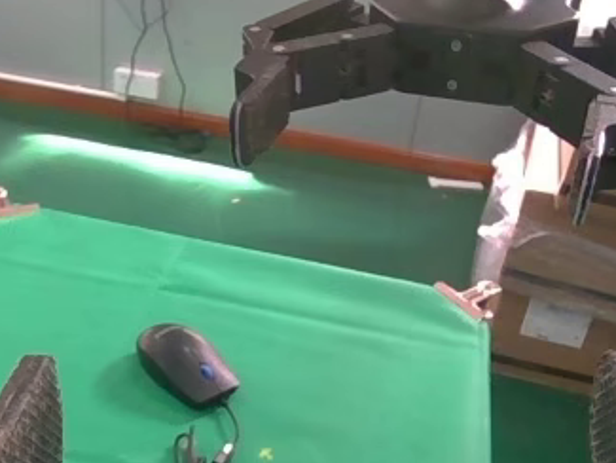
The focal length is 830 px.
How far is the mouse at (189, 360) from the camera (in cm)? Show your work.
Actual size ≈ 6.0 cm
Edge pixels: (164, 386), (209, 341)
Size in pixels = √((209 - 164)² + (386 - 341)²) = 64 px
Distance from the camera = focal length × actual size / size in pixels = 830 × 6.0 / 64 = 77.8 cm
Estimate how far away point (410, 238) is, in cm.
282.5
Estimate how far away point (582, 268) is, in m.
1.891
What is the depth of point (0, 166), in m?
2.955
